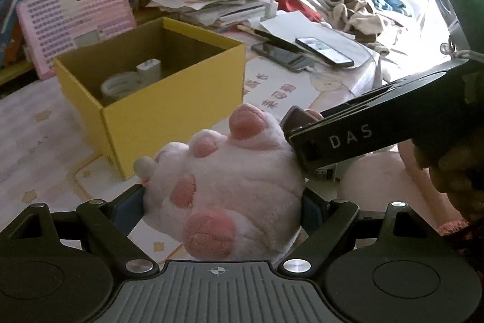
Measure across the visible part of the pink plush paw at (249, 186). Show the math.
Physical size ~ 6.8 cm
Edges: (163, 232), (297, 162)
Size in the image = sqrt((297 - 163)**2 + (232 - 162)**2) = 151 px
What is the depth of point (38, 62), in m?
0.539
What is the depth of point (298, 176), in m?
0.115
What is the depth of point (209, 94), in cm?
38.4
